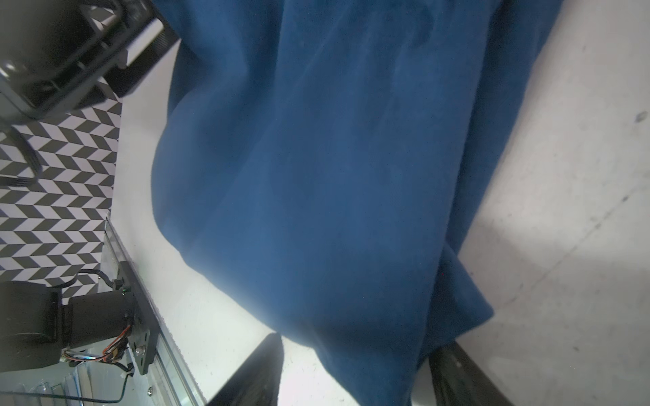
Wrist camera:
Input: What's the camera depth reading for the blue cloth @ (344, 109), in cm? Digits only.
Output: 9.1
Input: Do the fingers need to come up or go down in the wrist cam's view to aim at the blue cloth?
Output: up
